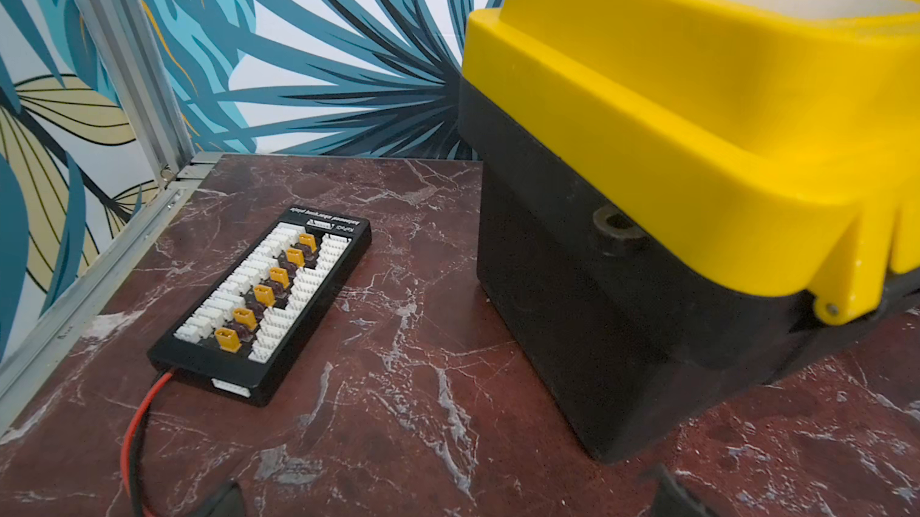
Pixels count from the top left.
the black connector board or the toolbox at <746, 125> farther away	The black connector board
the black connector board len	5.6 inches
